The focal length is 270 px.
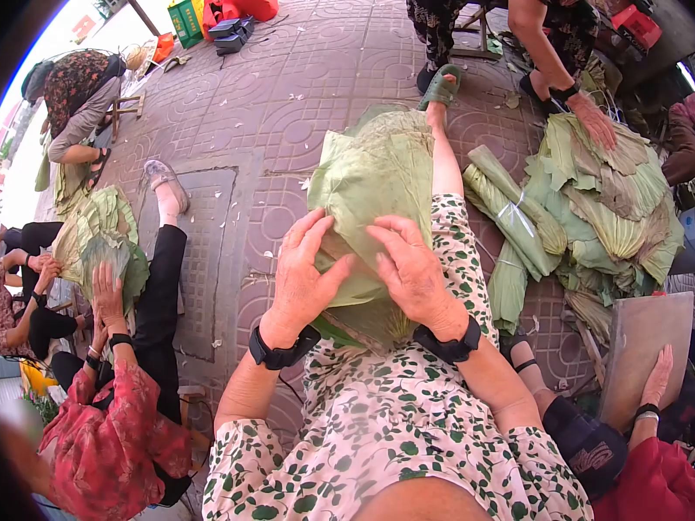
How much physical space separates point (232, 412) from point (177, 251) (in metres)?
0.611

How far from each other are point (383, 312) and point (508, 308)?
1.362 feet

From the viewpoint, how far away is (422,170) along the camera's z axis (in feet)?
1.126

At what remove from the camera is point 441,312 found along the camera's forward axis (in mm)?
292

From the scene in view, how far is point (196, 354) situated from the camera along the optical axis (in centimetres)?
75.5

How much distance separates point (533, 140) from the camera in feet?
2.427

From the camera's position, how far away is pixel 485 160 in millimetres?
626

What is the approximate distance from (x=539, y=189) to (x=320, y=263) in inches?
27.79

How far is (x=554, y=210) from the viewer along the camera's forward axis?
59.7 cm

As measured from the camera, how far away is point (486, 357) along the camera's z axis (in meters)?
0.293

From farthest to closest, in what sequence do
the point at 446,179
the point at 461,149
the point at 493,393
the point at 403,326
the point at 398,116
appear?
the point at 461,149, the point at 446,179, the point at 403,326, the point at 398,116, the point at 493,393

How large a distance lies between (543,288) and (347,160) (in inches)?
28.10

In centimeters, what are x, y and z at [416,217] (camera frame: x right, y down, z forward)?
(9.1, -5.8, 34.7)

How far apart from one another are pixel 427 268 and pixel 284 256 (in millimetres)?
170

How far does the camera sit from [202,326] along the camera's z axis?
762 mm

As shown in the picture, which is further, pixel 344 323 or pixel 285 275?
pixel 344 323

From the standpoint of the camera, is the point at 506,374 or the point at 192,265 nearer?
the point at 506,374

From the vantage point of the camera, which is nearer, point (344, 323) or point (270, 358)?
point (270, 358)

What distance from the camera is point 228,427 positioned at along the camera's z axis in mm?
247

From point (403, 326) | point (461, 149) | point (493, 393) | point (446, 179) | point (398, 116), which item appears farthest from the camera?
point (461, 149)

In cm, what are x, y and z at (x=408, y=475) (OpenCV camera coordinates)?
(4.5, 17.4, 16.0)

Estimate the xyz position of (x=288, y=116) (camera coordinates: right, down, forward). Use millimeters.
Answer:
(-217, -505, 828)

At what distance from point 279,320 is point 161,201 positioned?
71.5 cm
